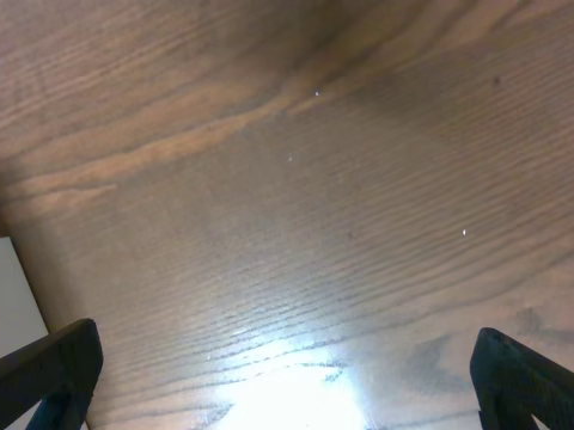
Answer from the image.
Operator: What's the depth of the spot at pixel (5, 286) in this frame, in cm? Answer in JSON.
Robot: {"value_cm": 27.6}
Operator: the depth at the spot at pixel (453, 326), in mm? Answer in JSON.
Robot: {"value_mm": 265}
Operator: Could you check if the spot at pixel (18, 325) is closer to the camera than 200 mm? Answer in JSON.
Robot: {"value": false}
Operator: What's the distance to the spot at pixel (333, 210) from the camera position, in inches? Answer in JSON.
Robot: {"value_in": 10.7}
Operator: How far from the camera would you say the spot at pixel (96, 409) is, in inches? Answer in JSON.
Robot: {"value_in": 11.8}
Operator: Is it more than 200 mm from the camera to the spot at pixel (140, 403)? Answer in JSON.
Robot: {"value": true}
